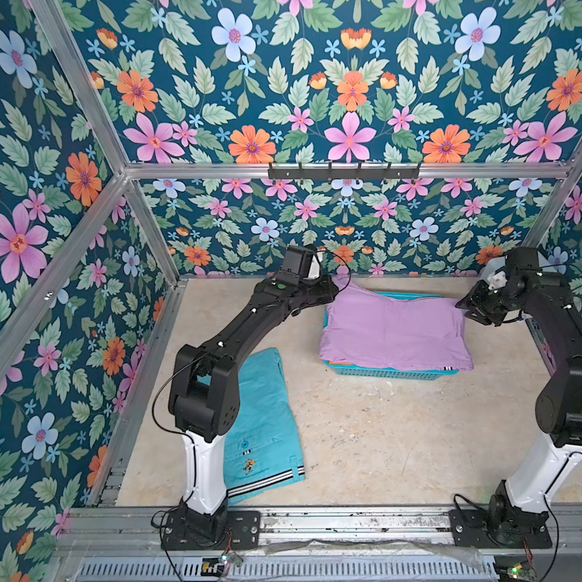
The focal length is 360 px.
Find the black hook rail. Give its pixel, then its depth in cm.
(300, 173), 94.7 cm
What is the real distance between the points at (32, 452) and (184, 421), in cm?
39.3
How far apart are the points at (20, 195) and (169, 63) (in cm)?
41.1
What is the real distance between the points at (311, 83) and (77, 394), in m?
0.89
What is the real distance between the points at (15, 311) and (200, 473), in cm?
44.2
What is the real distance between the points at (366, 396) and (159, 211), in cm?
81.1
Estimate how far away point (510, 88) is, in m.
0.81
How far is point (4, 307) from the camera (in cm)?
63.2
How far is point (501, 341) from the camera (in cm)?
107.7
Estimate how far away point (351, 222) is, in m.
1.10
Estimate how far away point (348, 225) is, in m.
1.12
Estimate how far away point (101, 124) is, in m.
0.84
